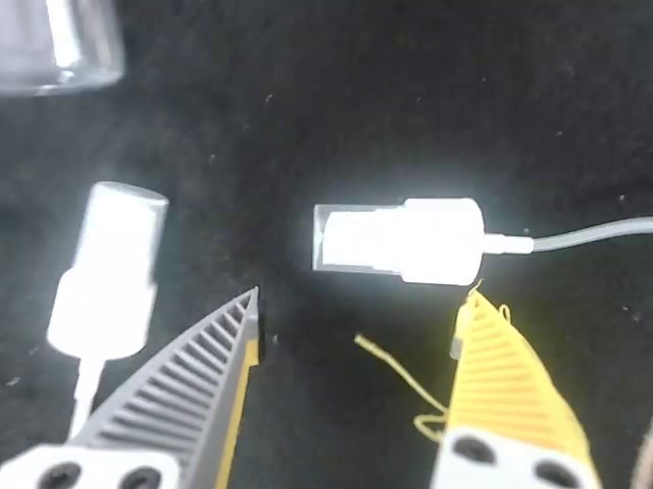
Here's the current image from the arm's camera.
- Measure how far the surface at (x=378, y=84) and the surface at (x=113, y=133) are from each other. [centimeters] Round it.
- The distance is about 7 cm.
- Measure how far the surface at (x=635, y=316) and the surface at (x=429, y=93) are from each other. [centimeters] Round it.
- The distance is about 10 cm.
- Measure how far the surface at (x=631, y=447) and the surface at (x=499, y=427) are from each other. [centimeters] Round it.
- The distance is about 11 cm.
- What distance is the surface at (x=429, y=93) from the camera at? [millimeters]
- Its depth is about 132 mm.
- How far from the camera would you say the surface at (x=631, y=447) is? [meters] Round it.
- 0.16 m, roughly.
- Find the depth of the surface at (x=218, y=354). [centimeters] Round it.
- The depth is 11 cm.
